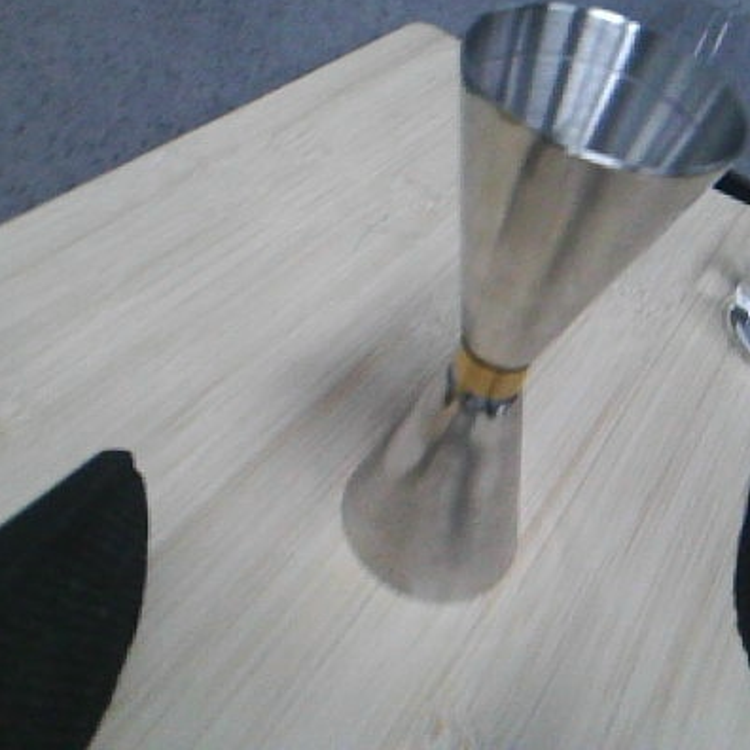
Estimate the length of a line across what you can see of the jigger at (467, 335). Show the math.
Actual size ≈ 12.3 cm
Opposite edges: (352, 544), (639, 26)
Size in the image = √((639 − 352)² + (544 − 26)²) = 592 px
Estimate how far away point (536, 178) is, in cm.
13.6
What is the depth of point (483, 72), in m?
0.150
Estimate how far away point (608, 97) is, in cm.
16.5
